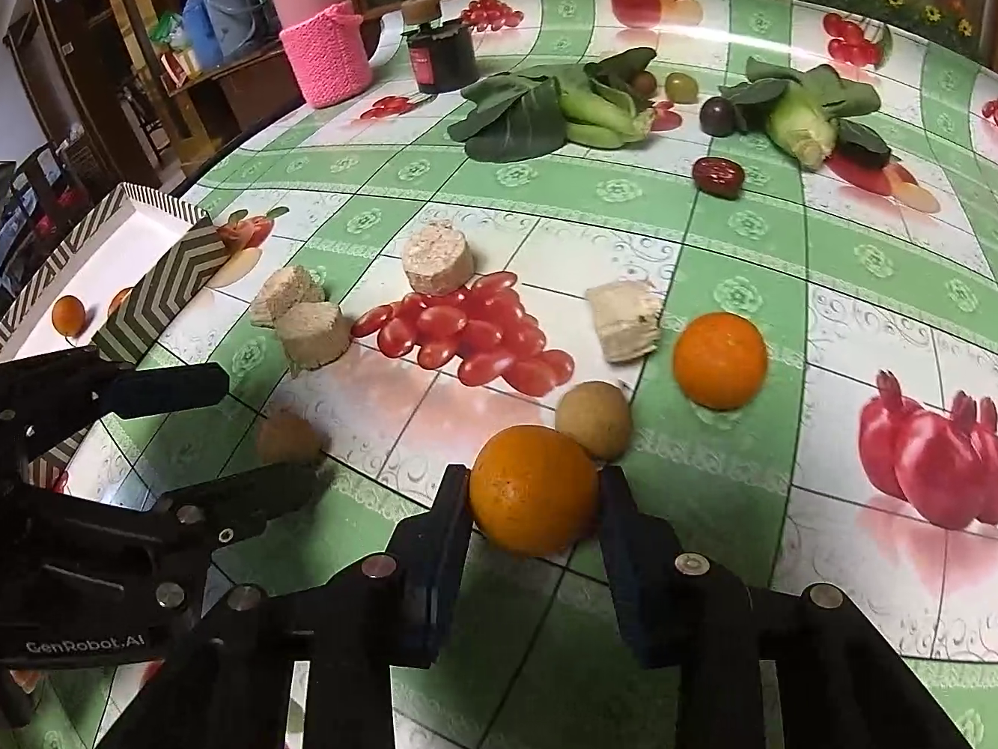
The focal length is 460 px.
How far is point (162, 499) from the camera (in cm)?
8.8
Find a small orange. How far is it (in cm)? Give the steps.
Location: (720, 356)
Edges: (719, 312), (719, 410)
Size in the image = 410 − 312 = 98 px
Real size ≈ 3.0 cm
Depth = focal length × real size / size in the image = 460 × 3.0 / 98 = 14.1 cm
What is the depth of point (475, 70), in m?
0.354
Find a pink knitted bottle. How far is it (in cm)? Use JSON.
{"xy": [325, 52], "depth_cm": 33.9}
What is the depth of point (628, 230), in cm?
20.1
